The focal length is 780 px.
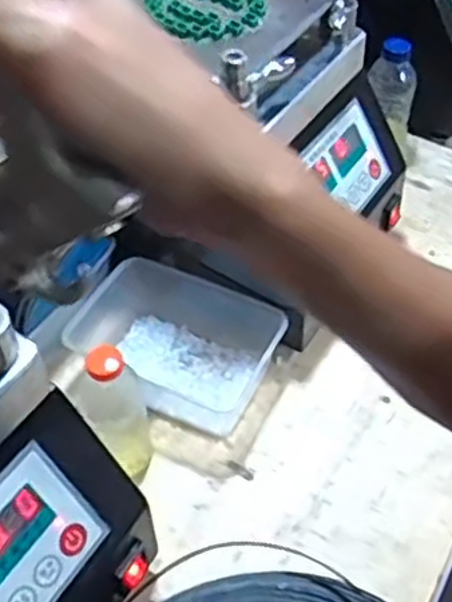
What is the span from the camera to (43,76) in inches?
8.48

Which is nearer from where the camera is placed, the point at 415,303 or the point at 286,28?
the point at 415,303

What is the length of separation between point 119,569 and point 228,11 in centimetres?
45.3

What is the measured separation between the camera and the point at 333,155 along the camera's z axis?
718 millimetres

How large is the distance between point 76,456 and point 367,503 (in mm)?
267

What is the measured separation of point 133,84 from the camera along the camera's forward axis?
22.2 centimetres

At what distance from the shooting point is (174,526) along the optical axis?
25.76 inches

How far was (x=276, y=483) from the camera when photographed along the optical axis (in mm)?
679

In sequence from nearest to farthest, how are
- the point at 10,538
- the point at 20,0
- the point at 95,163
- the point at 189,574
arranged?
the point at 20,0 → the point at 95,163 → the point at 10,538 → the point at 189,574

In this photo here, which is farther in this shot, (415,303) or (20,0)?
(415,303)

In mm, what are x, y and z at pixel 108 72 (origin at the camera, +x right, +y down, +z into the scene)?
(-32, -63, 218)

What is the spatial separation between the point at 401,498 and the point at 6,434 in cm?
34.4

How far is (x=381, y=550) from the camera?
2.077 ft

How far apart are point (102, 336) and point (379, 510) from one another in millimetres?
317

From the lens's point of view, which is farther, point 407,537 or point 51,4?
point 407,537

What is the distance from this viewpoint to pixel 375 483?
2.215ft

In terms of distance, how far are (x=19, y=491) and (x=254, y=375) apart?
0.280 m

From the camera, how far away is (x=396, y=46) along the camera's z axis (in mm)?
842

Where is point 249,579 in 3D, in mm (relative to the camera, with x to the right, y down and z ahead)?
(18, 201, 579)

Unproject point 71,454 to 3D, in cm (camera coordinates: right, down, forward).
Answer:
(-9.7, 9.7, 51.8)

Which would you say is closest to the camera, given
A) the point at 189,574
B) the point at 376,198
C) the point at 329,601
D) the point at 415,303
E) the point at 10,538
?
the point at 415,303

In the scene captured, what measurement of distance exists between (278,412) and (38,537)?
0.273m

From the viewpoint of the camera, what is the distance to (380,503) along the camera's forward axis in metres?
0.663
